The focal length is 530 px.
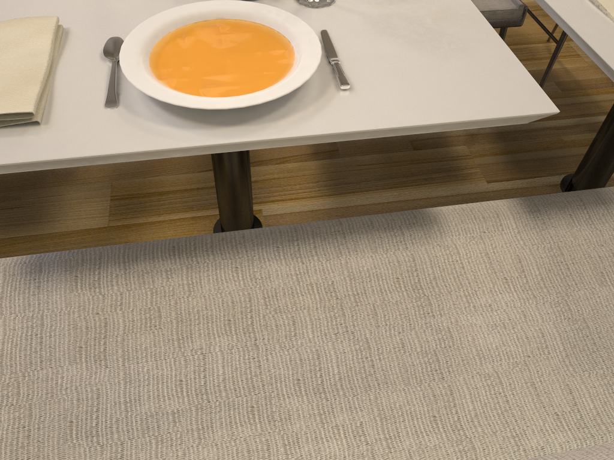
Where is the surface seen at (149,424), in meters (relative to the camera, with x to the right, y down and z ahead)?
(-0.23, 0.32, 0.79)

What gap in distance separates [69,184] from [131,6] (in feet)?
2.98

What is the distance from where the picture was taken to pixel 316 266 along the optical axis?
925 millimetres

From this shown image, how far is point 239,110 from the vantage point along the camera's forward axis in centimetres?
80

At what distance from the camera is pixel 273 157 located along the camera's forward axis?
1.85 m

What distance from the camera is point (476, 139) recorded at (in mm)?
1954

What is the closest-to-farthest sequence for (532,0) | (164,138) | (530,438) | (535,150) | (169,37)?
1. (164,138)
2. (530,438)
3. (169,37)
4. (535,150)
5. (532,0)

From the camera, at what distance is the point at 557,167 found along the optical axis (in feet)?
6.12

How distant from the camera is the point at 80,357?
2.70 feet

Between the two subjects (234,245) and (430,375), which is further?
(234,245)

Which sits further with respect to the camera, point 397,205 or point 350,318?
point 397,205

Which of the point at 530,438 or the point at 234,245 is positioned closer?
the point at 530,438

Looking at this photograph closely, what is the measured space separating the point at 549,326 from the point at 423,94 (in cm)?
45

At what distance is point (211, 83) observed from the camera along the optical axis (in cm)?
81

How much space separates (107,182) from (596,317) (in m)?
1.45

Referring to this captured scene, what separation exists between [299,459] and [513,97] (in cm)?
64

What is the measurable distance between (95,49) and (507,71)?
697 millimetres

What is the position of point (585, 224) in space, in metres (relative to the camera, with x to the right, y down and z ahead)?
(0.53, 0.03, 1.01)

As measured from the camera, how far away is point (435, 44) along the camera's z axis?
95 centimetres

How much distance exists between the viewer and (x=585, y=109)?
210 cm

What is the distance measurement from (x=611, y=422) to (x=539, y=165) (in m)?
1.20

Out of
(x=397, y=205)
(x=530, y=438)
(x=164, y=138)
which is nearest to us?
(x=164, y=138)

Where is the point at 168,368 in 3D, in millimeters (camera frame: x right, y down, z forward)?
(-216, 250, 825)
